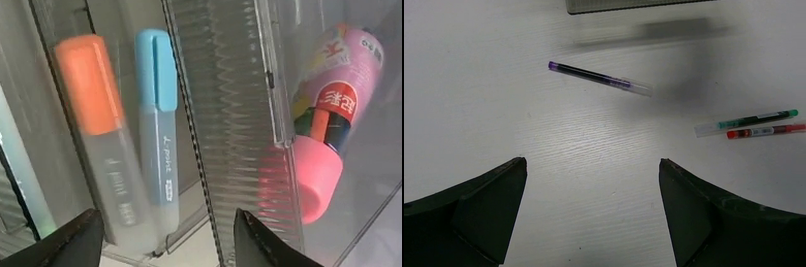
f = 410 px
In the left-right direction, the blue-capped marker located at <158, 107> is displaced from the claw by 8 mm left.
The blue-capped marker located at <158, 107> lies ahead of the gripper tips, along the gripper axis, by 84 mm.
